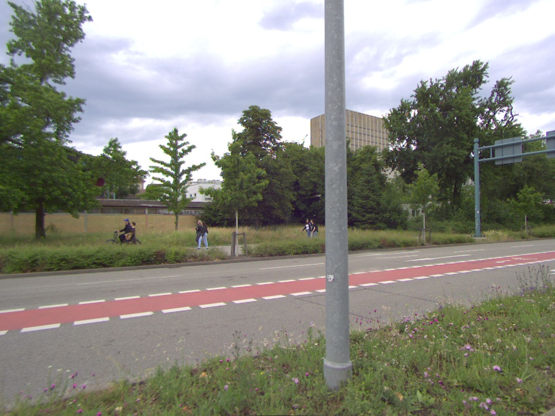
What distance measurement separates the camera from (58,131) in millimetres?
21853

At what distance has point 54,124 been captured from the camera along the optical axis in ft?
71.7

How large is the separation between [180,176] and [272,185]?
24.3 feet

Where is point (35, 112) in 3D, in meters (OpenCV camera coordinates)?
(-13.42, -5.12, 19.20)

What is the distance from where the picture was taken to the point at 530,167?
43.0 meters

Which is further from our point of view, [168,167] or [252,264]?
[168,167]

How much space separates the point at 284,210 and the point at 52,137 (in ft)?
60.4

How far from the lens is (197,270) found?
11668mm

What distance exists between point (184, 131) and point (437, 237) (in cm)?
1974

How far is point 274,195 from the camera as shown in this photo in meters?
29.2

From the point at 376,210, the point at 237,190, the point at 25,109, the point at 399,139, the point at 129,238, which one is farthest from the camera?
the point at 399,139

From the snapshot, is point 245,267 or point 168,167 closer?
point 245,267

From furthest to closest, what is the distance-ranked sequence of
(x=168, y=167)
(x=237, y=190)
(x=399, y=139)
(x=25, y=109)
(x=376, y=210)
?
(x=399, y=139) > (x=376, y=210) > (x=168, y=167) > (x=25, y=109) > (x=237, y=190)

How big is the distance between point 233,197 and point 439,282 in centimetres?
1001

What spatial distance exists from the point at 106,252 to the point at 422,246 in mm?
17246

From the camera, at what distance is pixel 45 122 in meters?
20.1

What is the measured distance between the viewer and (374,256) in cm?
1531

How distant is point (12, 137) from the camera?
1975 cm

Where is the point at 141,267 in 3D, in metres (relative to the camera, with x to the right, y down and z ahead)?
(-5.08, 2.15, 12.87)

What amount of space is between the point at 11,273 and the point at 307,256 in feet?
37.4

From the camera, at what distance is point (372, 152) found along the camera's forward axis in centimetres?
4345

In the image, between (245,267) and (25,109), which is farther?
(25,109)

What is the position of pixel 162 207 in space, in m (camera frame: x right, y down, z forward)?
(-11.78, -0.07, 35.08)
